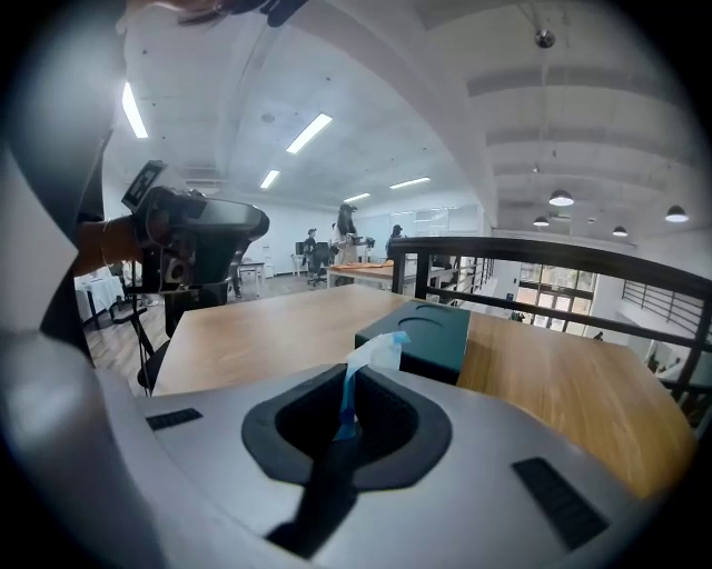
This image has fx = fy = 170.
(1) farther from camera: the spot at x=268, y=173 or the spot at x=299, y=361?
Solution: the spot at x=268, y=173
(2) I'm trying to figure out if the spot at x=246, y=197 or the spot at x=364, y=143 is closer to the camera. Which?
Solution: the spot at x=364, y=143
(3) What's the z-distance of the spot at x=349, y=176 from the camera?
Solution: roughly 18.1 feet
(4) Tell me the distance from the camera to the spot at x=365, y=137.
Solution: roughly 10.9 feet
